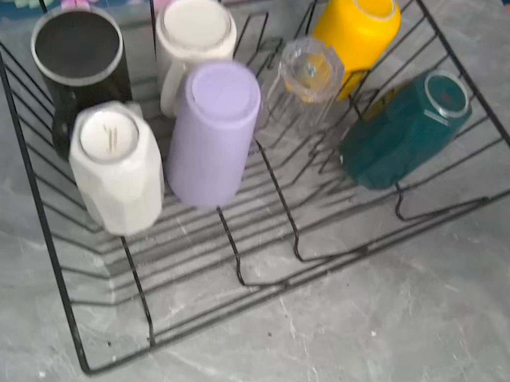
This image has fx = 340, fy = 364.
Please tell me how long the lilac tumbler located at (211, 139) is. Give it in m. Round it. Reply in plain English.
Around 0.14 m long.

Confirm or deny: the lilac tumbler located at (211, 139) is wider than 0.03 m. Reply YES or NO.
YES

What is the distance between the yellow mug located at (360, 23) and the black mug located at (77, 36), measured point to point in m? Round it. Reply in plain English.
About 0.28 m apart.

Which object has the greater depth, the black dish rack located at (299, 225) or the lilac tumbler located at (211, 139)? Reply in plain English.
The black dish rack lies farther out.

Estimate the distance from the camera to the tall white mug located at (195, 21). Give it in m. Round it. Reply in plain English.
I'd say 0.34 m.

